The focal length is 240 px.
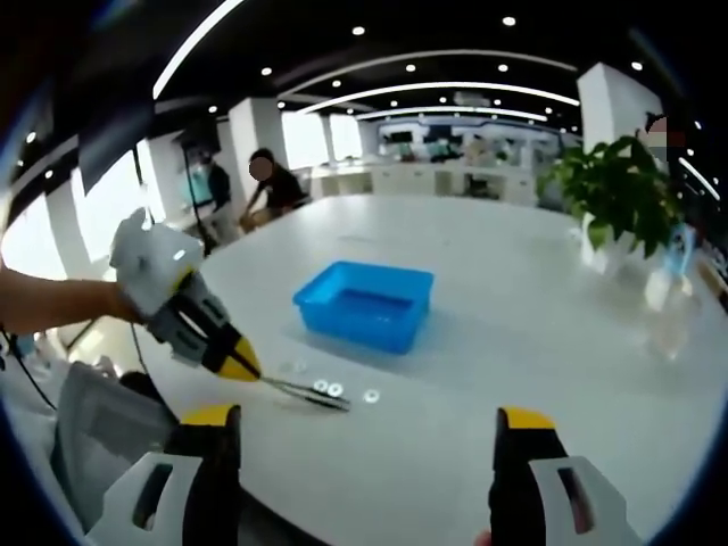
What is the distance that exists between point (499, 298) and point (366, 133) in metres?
5.938

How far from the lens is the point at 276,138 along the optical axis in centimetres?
336.8

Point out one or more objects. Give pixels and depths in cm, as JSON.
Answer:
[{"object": "washers", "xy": [336, 389], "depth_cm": 25.6}, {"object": "container", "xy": [366, 302], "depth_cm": 39.0}]

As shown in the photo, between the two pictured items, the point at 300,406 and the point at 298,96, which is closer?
the point at 300,406

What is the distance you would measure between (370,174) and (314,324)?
9.924ft

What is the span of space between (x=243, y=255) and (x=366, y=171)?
8.839ft

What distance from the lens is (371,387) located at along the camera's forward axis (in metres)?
0.254

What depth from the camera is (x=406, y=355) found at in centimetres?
28.8

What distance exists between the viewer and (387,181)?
2.673m

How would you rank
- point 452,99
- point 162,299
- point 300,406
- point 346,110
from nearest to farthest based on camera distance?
point 162,299
point 300,406
point 452,99
point 346,110

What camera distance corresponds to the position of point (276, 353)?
31.4cm

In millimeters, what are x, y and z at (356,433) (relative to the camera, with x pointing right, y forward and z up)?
(-11, 206, -141)

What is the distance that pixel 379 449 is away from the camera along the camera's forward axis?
18.9 cm

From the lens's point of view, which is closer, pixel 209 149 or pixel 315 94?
pixel 209 149

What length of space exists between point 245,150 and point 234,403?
13.969ft

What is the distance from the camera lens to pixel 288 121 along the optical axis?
370.4 cm

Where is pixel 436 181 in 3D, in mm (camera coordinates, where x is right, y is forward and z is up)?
(775, 2448, 1222)

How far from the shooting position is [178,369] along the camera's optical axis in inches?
11.46
